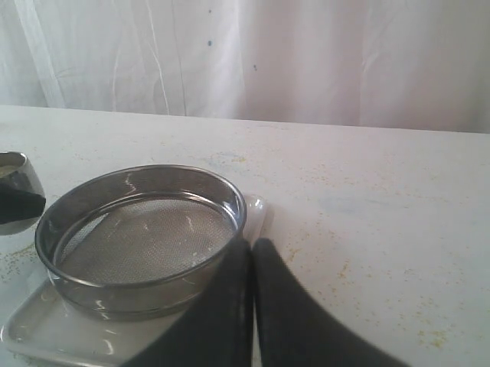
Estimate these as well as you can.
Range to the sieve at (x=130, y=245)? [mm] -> Roughly 422 millimetres
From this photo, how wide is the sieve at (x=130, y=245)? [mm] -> Roughly 184 millimetres
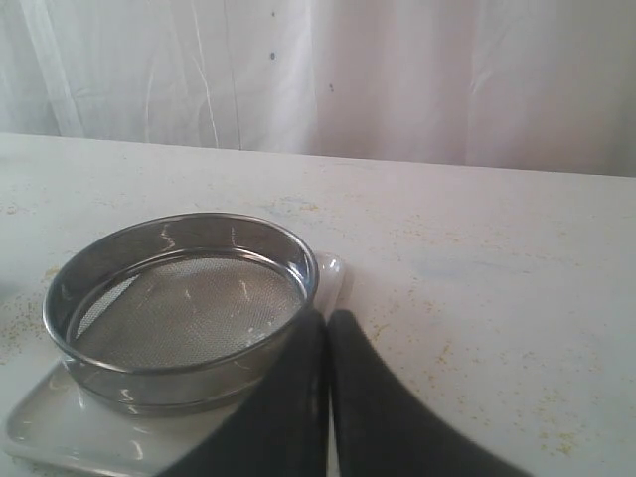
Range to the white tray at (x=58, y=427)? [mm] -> Roughly 328 millimetres
